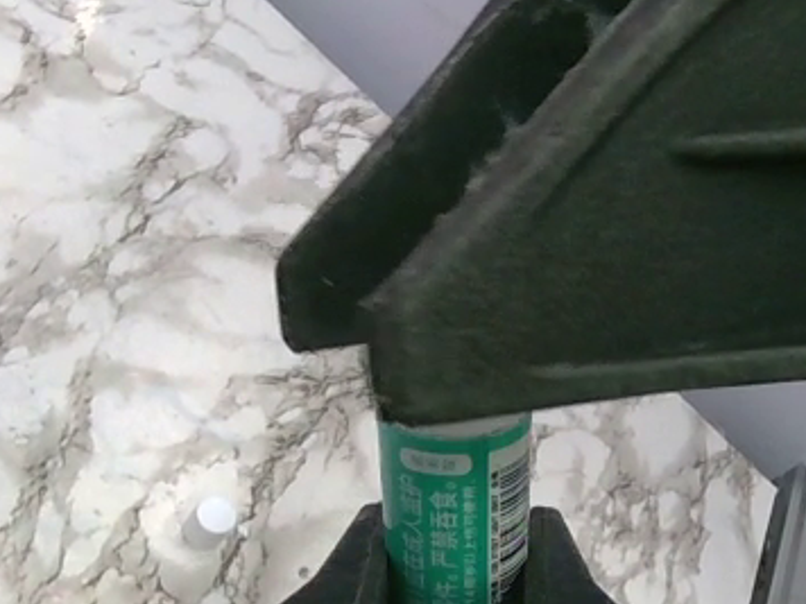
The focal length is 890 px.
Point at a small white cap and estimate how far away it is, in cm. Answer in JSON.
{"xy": [211, 523], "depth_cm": 41.6}
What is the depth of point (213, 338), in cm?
49.8
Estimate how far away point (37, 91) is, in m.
0.515
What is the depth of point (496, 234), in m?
0.081
